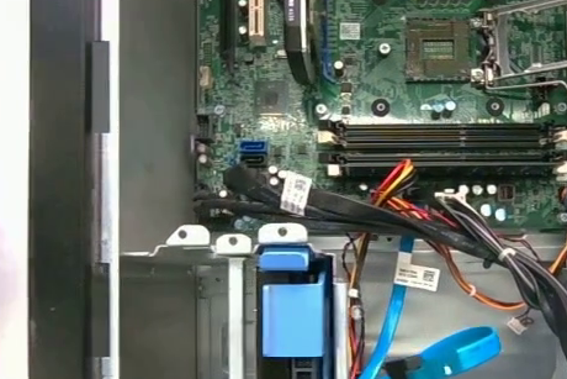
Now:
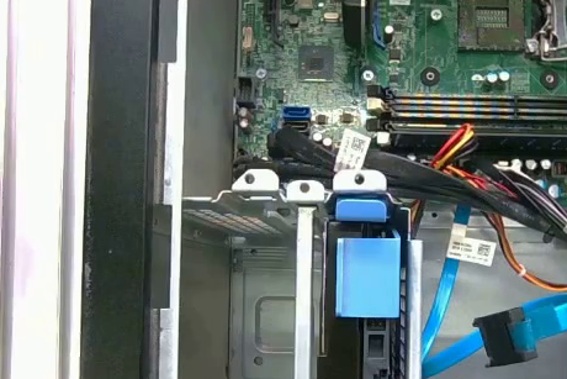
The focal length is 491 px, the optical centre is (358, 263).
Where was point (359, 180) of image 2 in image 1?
[282, 232]
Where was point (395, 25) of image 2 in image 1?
[345, 59]
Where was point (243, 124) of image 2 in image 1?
[202, 159]
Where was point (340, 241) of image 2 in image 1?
[266, 288]
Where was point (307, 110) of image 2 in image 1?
[263, 144]
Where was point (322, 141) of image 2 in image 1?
[277, 174]
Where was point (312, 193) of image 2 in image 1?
[240, 245]
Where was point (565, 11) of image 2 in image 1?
[507, 42]
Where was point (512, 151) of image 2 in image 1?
[459, 177]
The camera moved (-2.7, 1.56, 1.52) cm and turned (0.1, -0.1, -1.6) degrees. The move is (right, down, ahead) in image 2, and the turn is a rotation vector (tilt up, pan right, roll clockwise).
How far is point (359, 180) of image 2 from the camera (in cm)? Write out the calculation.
In image 1: (282, 232)
Lens distortion: small
With the camera's turn undone = (282, 232) rotated by (-0.1, 0.1, 1.6) degrees = (284, 231)
Shift in x = 284 - 359 = -75 px
Pixels from centre = 284 - 358 = -74 px
Depth = (focal length · move right - pixels from centre · move ahead) / shift = (491 · (-2.7) - (-74) · 1.52) / (-75) = (-1325.7 - (-112.48)) / (-75) = -1213.22 / (-75) = 16.2 cm
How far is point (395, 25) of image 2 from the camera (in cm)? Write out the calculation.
In image 1: (345, 59)
Lens distortion: small
With the camera's turn undone = (345, 59) rotated by (-0.1, 0.1, 1.6) degrees = (352, 60)
Shift in x = 352 - 395 = -43 px
Pixels from centre = 352 - 358 = -6 px
Depth = (focal length · move right - pixels from centre · move ahead) / shift = (491 · (-2.7) - (-6) · 1.52) / (-43) = (-1325.7 - (-9.12)) / (-43) = -1316.58 / (-43) = 30.6 cm
